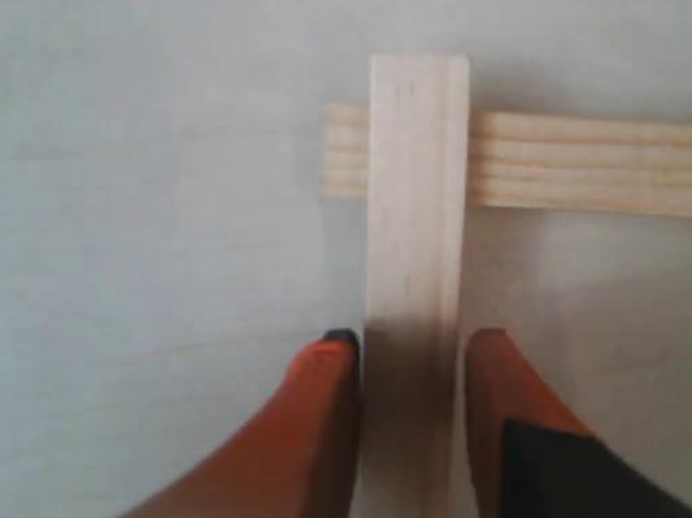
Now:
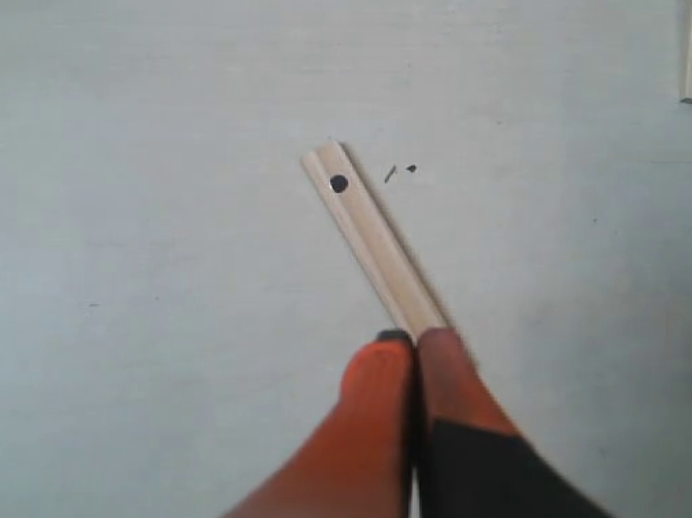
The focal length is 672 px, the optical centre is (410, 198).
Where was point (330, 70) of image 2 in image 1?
out of view
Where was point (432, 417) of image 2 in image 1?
on the gripper
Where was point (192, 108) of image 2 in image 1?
out of view
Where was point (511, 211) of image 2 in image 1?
out of view
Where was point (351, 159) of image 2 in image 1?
out of view
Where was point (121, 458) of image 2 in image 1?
out of view
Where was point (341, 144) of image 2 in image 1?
out of view
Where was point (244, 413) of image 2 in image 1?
out of view
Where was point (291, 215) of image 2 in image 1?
out of view
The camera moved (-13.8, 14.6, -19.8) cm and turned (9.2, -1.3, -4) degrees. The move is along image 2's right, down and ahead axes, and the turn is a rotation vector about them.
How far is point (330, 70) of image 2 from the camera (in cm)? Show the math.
Match in image 1: out of view, so can't triangulate
Estimated depth ≈ 29.6 cm
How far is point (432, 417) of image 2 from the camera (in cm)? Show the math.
Match in image 1: it moves with the camera, so can't triangulate
Estimated depth ≈ 8.7 cm
